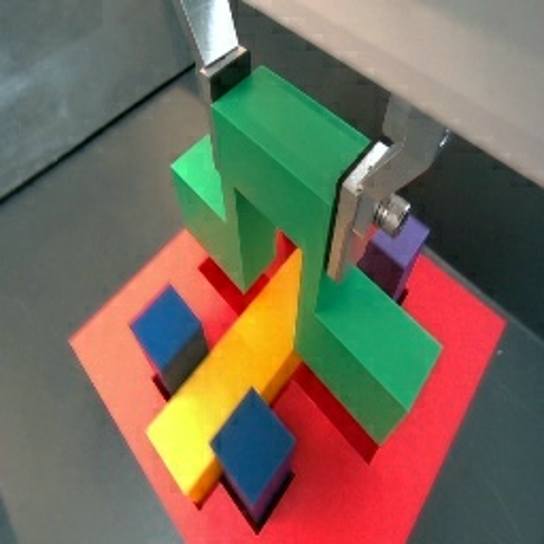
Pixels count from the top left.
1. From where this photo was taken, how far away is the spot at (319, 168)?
Around 12.1 cm
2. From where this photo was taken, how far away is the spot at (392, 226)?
Around 10.8 cm
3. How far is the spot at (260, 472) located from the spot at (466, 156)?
Around 24.9 cm
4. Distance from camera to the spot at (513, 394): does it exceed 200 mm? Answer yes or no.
Yes
